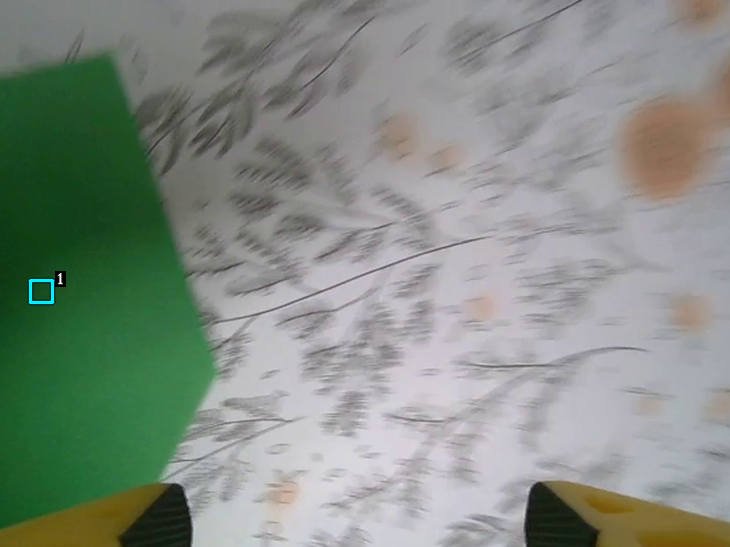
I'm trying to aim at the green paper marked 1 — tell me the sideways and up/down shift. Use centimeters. Left by 9.7 cm and up by 1.0 cm
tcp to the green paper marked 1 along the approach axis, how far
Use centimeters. 7.6 cm
